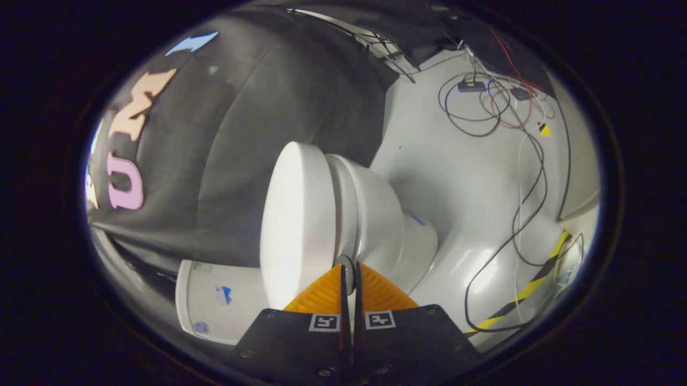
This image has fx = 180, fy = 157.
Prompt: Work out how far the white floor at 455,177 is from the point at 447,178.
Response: 2.7 cm.

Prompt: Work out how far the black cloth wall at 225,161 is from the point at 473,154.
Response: 76.7 cm.

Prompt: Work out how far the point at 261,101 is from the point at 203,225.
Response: 61.7 cm.

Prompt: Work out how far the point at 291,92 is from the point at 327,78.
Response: 15.2 cm.

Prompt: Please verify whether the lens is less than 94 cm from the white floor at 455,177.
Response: Yes.

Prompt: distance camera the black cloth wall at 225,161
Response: 50.5 cm.

